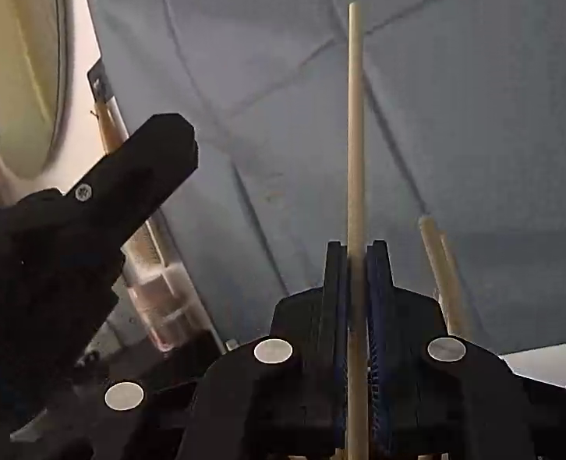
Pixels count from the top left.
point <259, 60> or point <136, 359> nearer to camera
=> Point <259, 60>.
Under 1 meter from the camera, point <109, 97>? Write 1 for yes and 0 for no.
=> 1
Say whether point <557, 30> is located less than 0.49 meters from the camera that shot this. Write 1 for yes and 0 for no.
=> 1
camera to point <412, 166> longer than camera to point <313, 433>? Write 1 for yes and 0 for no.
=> 1
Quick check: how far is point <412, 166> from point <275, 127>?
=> 0.146 meters.
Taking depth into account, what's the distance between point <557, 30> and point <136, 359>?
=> 0.651 meters.
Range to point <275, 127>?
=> 0.460 meters.
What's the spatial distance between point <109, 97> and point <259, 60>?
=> 0.307 meters.
